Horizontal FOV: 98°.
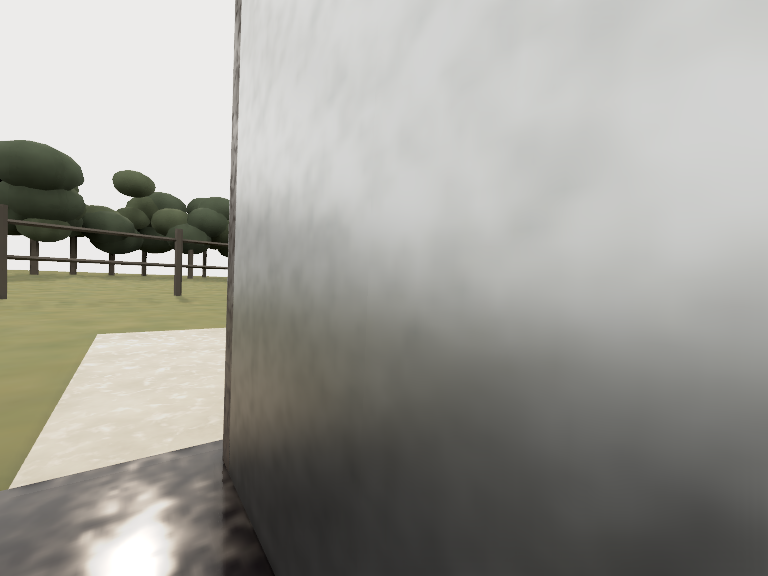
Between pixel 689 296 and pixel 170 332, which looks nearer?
pixel 689 296

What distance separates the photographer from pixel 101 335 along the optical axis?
2078 mm

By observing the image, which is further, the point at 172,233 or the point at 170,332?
the point at 172,233

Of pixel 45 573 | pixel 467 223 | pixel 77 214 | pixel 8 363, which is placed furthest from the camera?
pixel 77 214

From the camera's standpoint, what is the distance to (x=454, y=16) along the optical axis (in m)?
0.218

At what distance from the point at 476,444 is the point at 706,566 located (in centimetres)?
10.0

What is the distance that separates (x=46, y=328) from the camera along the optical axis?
2.386 meters

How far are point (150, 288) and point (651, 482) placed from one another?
949.2 cm

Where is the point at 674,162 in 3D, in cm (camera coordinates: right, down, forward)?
(11.1, -4.8, 12.8)

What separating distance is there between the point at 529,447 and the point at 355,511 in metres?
0.206

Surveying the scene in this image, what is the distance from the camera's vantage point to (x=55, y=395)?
116.5 cm

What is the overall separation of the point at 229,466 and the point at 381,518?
1.853ft

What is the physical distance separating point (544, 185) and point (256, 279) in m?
0.496

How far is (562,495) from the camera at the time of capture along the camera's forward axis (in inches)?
6.25

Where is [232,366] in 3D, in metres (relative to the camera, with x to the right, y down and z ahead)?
(-0.313, 0.162, 0.692)

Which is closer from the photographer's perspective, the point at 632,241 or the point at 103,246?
the point at 632,241

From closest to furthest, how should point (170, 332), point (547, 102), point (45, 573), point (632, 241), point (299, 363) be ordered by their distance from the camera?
point (632, 241) < point (547, 102) < point (299, 363) < point (45, 573) < point (170, 332)

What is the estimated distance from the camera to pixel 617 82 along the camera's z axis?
143mm

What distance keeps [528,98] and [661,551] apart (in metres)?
0.209

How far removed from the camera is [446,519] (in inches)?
8.54

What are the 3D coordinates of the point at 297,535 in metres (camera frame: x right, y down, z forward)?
(-0.106, 0.303, 0.410)

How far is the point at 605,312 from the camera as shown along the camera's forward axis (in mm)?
146

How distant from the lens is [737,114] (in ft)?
0.375
